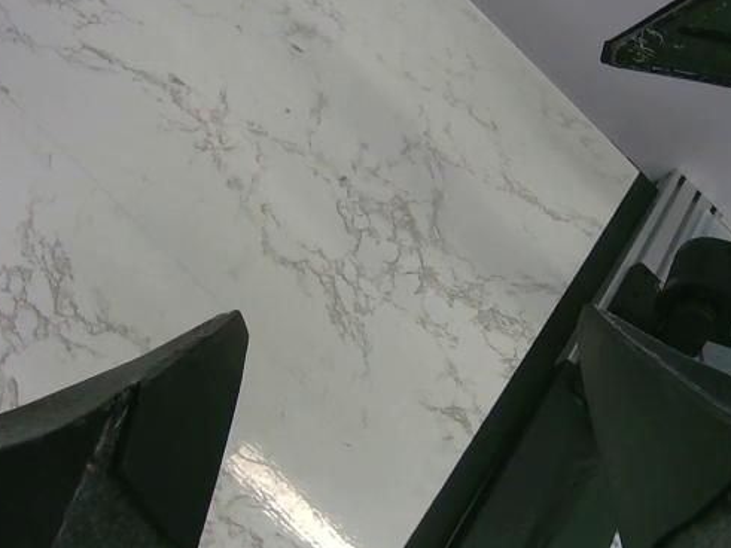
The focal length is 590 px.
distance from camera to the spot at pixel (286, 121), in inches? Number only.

20.7

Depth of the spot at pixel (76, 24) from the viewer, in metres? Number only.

0.482

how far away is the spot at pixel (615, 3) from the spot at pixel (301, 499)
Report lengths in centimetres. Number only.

65.3

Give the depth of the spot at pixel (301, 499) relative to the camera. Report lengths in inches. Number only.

15.8

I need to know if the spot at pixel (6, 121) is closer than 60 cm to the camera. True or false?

True.

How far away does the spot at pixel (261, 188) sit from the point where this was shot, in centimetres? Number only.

48.7

